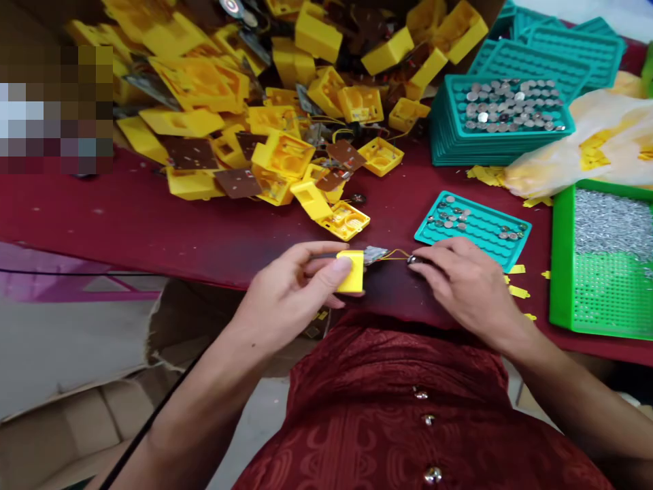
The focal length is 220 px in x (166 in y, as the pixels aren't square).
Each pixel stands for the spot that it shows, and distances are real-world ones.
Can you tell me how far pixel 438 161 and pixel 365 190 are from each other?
0.104 m

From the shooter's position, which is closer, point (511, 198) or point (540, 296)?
point (540, 296)

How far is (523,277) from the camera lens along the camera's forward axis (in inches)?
8.48

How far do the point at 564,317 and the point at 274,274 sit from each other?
29.6 centimetres

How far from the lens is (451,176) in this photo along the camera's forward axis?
26.0 centimetres

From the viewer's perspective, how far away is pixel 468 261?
157mm

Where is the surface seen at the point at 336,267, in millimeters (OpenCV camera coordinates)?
(8, 23, 173)

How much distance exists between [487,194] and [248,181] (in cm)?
28.7

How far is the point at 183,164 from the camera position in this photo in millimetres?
251

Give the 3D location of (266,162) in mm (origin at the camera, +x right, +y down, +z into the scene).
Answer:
(-50, -98, 220)

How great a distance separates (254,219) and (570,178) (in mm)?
371

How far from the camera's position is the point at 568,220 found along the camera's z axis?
0.632 ft

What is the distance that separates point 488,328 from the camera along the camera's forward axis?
145 mm

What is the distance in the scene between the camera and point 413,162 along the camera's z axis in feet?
0.882

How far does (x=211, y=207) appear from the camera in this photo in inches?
11.96

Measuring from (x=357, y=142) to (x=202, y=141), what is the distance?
0.510 ft

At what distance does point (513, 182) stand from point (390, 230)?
0.185 meters

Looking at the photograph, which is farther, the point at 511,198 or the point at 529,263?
the point at 511,198

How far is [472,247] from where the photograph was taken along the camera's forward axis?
6.74 inches

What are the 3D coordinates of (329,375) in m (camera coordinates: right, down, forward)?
(0.005, 0.211, 0.274)
